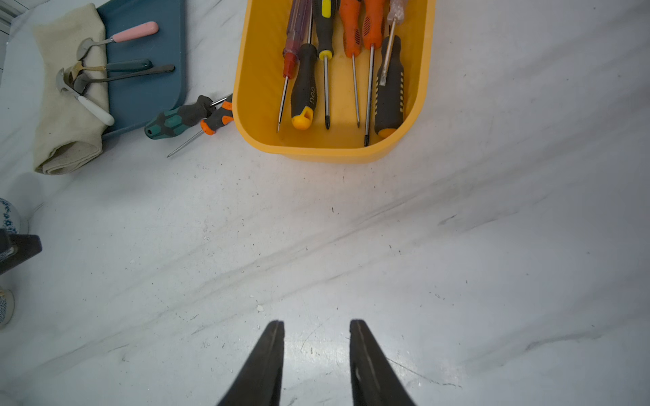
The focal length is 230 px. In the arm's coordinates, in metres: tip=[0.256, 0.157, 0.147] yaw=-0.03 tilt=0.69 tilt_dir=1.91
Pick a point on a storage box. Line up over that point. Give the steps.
Storage box: pixel (256, 52)
Where the gripper would land: (356, 283)
Error right in the picture ≈ -0.088 m
Error up in the picture ≈ 0.210 m
Picture right, in the arm's axes = (cos(yaw), sin(yaw)) = (cos(-0.03), sin(-0.03)) = (1.000, -0.030)
Picture up, in the arm's axes = (-sin(yaw), cos(yaw)) = (0.030, 1.000)
Move = error right · picture right + error up · picture up = -0.088 · (1.000, -0.030) + 0.210 · (0.030, 1.000) = (-0.082, 0.213) m
Target = tip + move = (0.256, 0.157) + (-0.082, 0.213) = (0.174, 0.370) m
Length of the move = √((-0.082)² + 0.213²) = 0.228 m
Already lined up (within 0.02 m)? 0.228 ≥ 0.02, so no
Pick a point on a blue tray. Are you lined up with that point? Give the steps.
Blue tray: pixel (141, 96)
Where the gripper would land: (356, 283)
Error right in the picture ≈ -0.317 m
Error up in the picture ≈ 0.239 m
Picture right, in the arm's axes = (cos(yaw), sin(yaw)) = (cos(-0.03), sin(-0.03)) = (1.000, -0.030)
Picture up, in the arm's axes = (-sin(yaw), cos(yaw)) = (0.030, 1.000)
Move = error right · picture right + error up · picture up = -0.317 · (1.000, -0.030) + 0.239 · (0.030, 1.000) = (-0.310, 0.249) m
Target = tip + move = (0.256, 0.157) + (-0.310, 0.249) = (-0.054, 0.406) m
Length of the move = √((-0.310)² + 0.249²) = 0.398 m
Lined up (within 0.02 m)? 0.398 ≥ 0.02, so no
